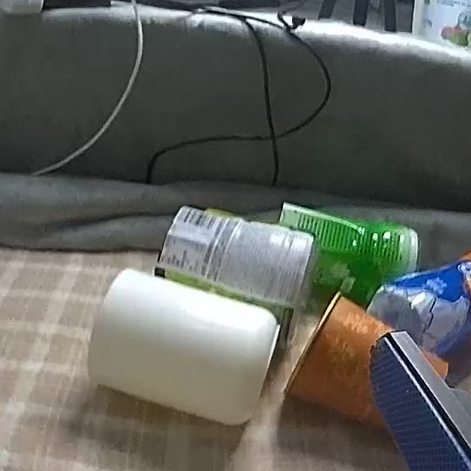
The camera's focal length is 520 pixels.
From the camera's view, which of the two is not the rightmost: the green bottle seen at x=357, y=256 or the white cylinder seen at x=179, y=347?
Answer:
The white cylinder.
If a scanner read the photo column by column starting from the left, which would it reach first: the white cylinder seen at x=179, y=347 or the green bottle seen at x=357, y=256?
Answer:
The white cylinder.
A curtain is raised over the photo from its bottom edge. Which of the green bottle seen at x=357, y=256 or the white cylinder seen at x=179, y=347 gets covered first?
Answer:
The white cylinder.
